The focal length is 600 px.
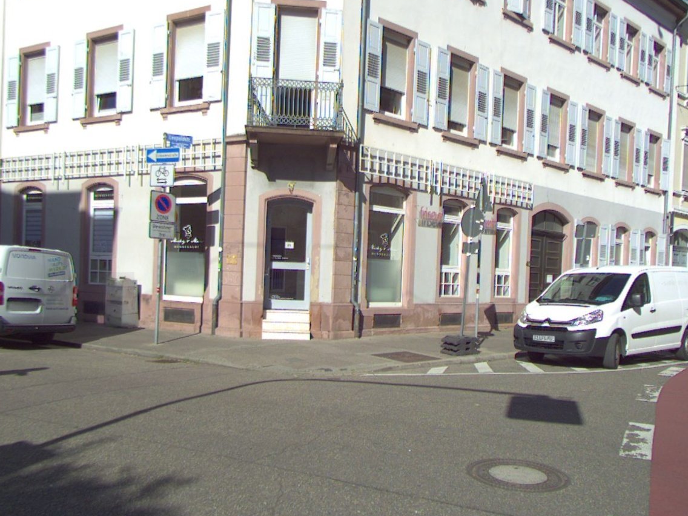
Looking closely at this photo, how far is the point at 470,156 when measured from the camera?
16.4 metres

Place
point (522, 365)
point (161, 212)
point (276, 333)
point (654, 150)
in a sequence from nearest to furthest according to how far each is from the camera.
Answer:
1. point (522, 365)
2. point (161, 212)
3. point (276, 333)
4. point (654, 150)

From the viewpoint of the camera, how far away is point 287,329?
12.9 metres

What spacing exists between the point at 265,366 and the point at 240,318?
10.1 ft

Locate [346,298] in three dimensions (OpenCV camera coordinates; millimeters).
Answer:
(49, 888, 13465)

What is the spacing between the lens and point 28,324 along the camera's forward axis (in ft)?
35.3

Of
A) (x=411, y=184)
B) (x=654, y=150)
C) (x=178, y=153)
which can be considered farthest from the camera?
(x=654, y=150)

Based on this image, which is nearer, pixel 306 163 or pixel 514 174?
pixel 306 163

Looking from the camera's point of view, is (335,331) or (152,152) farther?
(335,331)

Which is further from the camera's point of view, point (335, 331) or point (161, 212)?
point (335, 331)

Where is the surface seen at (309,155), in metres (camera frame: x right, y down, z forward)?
(-0.76, -2.15, 13.30)

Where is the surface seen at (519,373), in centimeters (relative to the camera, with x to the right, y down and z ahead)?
(279, 178, 964)

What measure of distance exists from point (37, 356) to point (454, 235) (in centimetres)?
1097

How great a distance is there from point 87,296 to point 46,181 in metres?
3.36

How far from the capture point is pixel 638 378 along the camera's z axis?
9.50 metres

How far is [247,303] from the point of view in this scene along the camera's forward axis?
1307cm

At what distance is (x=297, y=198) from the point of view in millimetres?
13655

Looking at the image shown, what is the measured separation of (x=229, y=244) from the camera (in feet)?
43.4

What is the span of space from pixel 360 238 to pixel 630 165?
539 inches

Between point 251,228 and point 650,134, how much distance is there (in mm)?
17209

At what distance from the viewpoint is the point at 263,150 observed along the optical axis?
13.2m

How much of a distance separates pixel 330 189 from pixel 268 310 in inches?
115

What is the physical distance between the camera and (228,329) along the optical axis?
1308 cm
